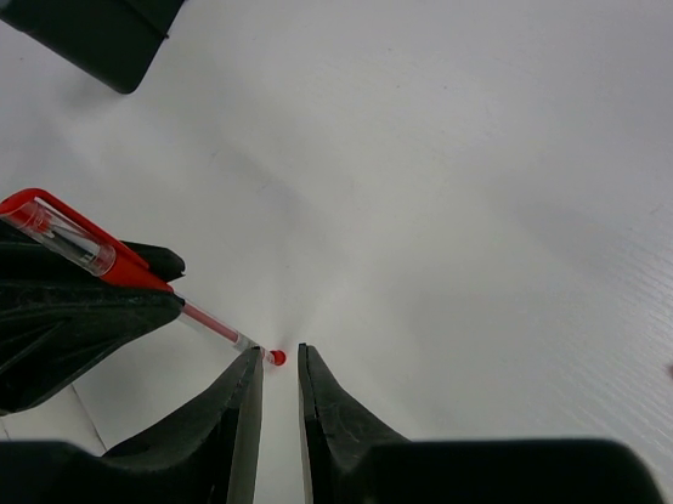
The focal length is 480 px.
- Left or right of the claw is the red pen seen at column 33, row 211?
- Going by the photo, left.
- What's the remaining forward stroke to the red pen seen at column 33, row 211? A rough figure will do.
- Around 2 cm forward.
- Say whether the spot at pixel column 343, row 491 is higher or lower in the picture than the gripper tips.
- The spot at pixel column 343, row 491 is lower in the picture.
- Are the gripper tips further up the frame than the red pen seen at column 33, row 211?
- No.
